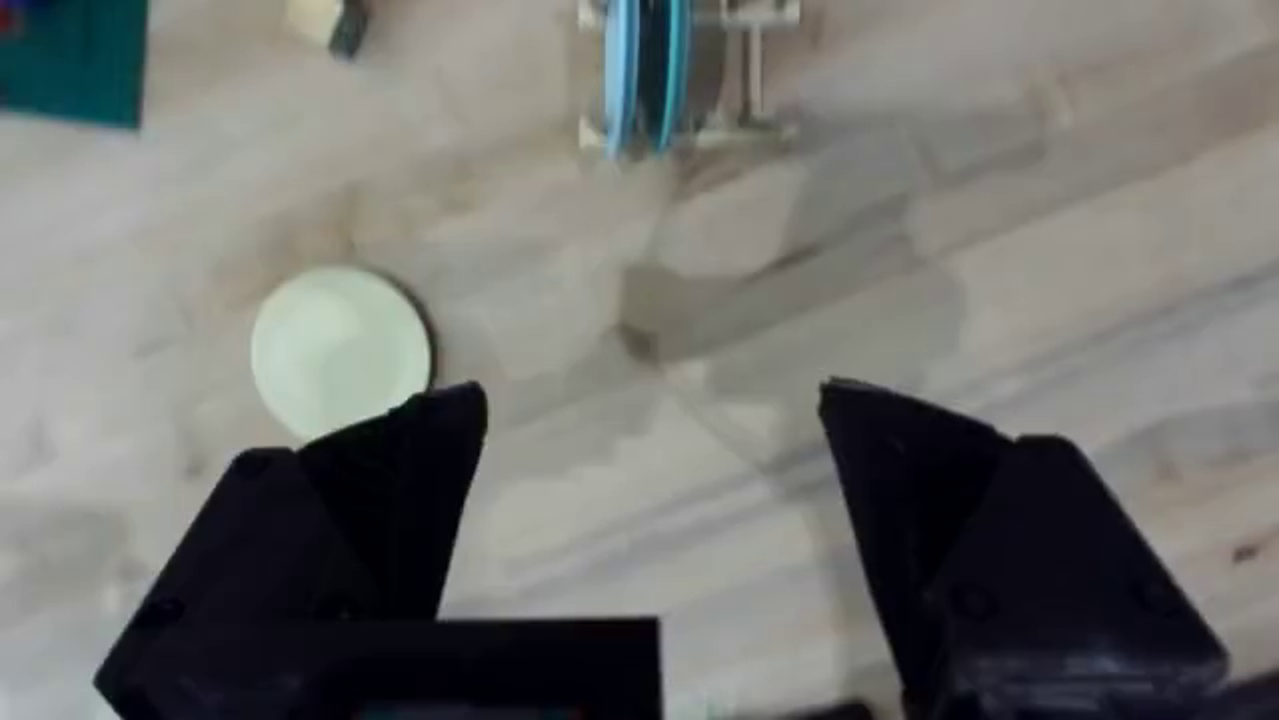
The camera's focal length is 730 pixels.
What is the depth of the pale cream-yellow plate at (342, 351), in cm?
48.4
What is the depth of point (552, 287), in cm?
45.1
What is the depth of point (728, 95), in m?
0.431
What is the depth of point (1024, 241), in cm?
42.9
